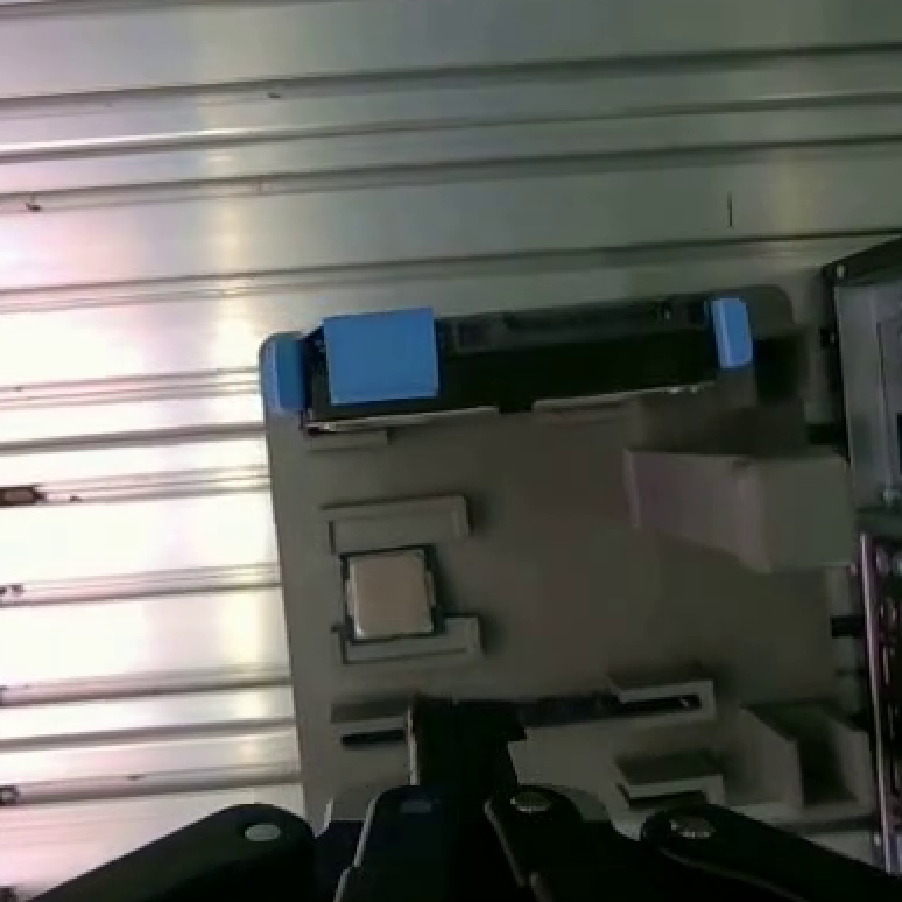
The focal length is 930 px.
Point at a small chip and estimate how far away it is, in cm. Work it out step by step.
Pixel: (388, 595)
Edge pixels: (345, 600), (435, 590)
Size in the image = sqrt((435 - 345)^2 + (600 - 590)^2) = 91 px
Real size: about 3.5 cm
Depth = focal length * real size / size in the image = 930 * 3.5 / 91 = 35.8 cm
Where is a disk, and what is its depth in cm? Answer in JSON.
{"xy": [511, 350], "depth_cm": 22.4}
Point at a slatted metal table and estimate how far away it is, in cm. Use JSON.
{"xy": [360, 96], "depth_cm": 38.2}
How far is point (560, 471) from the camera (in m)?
0.369
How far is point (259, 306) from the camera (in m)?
0.377
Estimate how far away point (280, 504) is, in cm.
36.7
